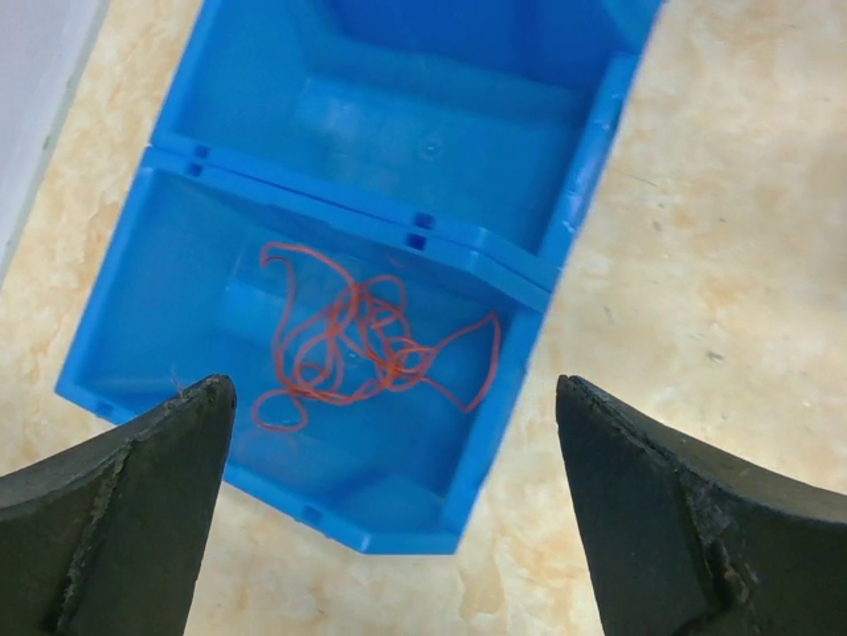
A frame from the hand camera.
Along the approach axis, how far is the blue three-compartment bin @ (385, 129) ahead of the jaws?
28.2 cm
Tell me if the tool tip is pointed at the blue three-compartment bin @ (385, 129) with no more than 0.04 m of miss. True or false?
false
